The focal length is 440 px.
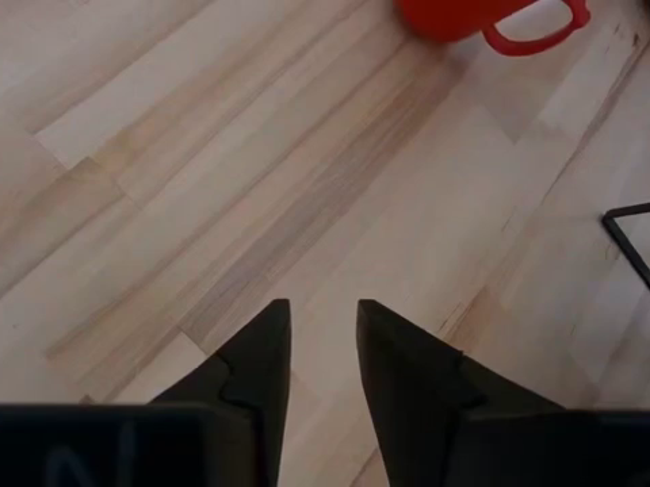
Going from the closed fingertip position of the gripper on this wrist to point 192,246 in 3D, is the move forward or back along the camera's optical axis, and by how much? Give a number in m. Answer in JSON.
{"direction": "forward", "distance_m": 0.122}

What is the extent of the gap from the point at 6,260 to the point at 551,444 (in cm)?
22.5

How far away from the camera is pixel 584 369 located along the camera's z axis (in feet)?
1.196

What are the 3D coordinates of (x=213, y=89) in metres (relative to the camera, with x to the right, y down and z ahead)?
(-0.064, -0.088, 0.247)

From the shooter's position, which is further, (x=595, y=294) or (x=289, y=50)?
(x=595, y=294)

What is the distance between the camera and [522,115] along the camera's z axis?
1.200 feet

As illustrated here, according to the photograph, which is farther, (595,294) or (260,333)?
(595,294)

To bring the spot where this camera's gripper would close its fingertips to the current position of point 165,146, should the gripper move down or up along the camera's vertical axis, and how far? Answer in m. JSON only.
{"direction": "up", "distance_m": 0.073}

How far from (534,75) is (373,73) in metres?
0.162

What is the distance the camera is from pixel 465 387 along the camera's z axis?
0.066 meters

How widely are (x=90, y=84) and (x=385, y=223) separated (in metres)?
0.190

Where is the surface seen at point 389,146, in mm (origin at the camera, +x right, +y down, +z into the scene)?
(42, -65, 300)

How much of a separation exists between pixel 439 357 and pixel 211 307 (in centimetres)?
17.7

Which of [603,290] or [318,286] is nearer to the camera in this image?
[318,286]

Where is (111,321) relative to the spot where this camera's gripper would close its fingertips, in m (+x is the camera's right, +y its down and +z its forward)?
(-0.106, 0.018, 0.099)

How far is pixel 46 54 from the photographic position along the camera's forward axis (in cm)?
20.8

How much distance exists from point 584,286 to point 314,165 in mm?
256

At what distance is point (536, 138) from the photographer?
0.370m

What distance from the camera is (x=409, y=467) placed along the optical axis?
0.248ft

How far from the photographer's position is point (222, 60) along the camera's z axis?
0.252 metres

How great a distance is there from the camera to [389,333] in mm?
85

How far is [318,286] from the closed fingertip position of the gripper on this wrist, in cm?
15.5

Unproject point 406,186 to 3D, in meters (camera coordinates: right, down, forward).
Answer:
(0.055, -0.039, 0.304)

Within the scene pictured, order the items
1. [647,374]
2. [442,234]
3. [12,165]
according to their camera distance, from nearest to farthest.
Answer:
[12,165]
[442,234]
[647,374]

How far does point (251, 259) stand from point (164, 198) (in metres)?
0.058

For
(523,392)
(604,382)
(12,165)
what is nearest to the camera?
(523,392)

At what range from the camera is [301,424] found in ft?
0.815
